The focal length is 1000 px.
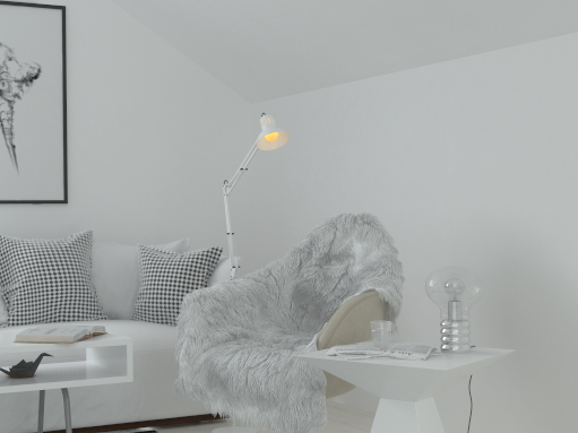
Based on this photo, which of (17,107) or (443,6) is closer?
(443,6)

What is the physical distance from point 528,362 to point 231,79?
8.26ft

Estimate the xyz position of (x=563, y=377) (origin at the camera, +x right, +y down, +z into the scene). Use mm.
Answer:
(1027, 603, 3880)

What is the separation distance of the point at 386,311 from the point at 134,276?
1.45 meters

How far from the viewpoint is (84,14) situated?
17.7 ft

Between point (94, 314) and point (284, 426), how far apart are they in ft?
5.40

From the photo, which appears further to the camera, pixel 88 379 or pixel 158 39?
pixel 158 39

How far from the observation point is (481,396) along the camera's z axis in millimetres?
4268

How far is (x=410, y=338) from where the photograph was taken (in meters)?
4.67

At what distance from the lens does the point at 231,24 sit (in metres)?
5.07

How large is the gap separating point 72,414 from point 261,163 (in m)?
2.11

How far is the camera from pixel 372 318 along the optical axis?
12.0ft

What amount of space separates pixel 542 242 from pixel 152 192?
2.41 m

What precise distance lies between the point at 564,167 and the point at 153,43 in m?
2.63

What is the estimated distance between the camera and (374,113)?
16.0 ft

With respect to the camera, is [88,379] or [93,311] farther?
[93,311]

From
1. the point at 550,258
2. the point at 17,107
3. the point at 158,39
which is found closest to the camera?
the point at 550,258

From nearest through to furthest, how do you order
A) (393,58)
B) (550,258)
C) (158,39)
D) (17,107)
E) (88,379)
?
(88,379), (550,258), (393,58), (17,107), (158,39)

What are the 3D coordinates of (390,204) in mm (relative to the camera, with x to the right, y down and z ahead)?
(475, -59, 4785)

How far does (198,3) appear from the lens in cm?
503

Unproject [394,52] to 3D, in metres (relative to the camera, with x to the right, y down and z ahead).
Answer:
(0.47, -0.74, 4.58)

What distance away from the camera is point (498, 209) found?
4169 mm

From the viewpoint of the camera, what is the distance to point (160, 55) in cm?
564
